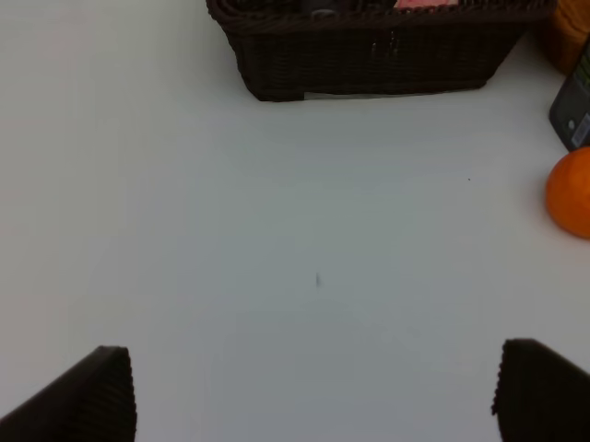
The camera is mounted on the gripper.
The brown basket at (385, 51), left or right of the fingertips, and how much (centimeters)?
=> right by 7.5
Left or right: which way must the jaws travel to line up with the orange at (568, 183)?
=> right
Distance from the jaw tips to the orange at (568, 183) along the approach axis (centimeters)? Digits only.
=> 32.0
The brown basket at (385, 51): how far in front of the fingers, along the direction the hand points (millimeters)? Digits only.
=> 413
